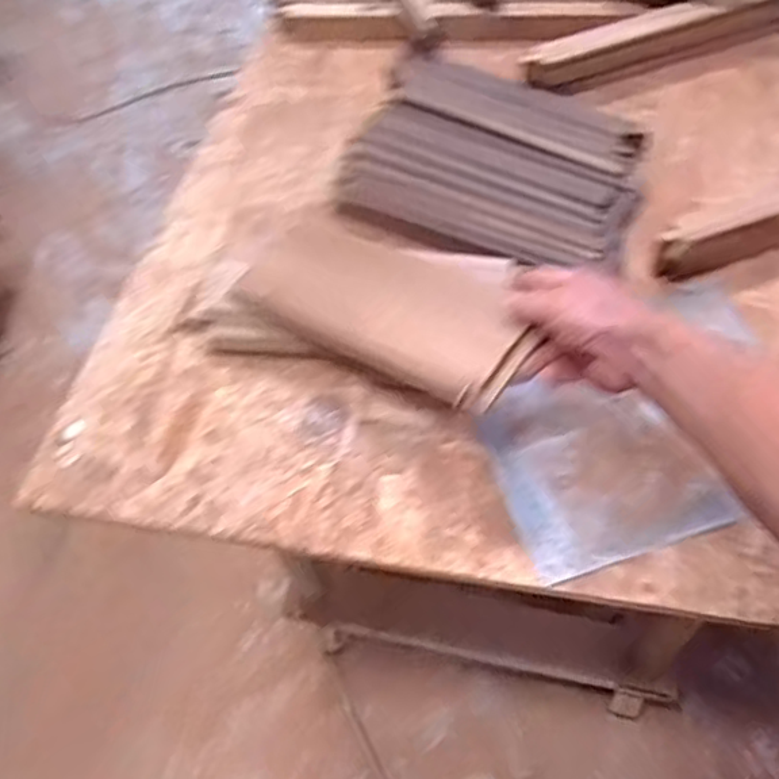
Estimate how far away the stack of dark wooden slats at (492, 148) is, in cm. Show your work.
Opposite edges: (363, 125), (636, 211)
Physical span ≈ 31.2 cm
Span in pixels = √((636 - 363)² + (211 - 125)²) = 286 px
Focal length ≈ 780 px
Depth = focal length × physical span / span in pixels = 780 × 31.2 / 286 = 85.1 cm
